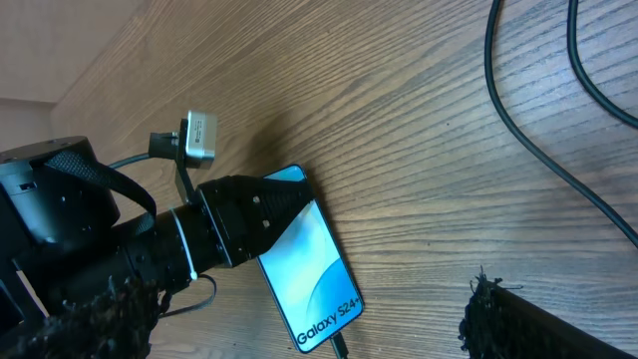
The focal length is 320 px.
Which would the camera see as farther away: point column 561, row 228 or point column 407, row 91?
Point column 407, row 91 is deeper.
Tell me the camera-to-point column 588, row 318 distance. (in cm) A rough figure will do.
Point column 588, row 318 sits about 22 centimetres away.
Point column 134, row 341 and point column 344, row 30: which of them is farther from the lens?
Probably point column 344, row 30.
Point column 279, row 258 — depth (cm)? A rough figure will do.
It's about 30 centimetres away.
